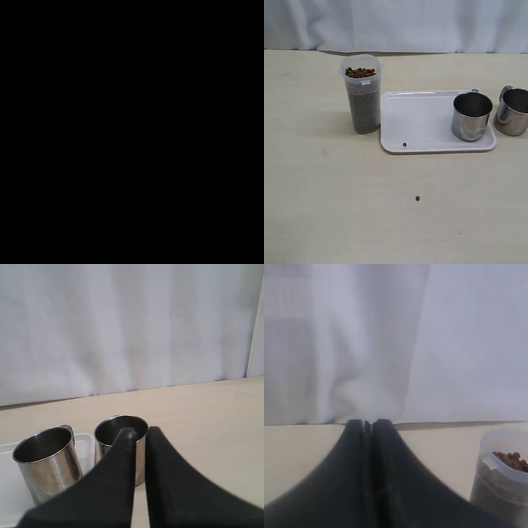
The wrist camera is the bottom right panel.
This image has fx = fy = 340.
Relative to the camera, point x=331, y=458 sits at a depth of 8.7 cm.
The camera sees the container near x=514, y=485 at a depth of 39.3 cm.
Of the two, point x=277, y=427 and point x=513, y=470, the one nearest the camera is point x=513, y=470.
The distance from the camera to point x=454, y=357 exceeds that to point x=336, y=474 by 60.7 cm.
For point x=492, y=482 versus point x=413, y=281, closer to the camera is point x=492, y=482.
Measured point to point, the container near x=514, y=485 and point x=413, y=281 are 36.9 cm apart.
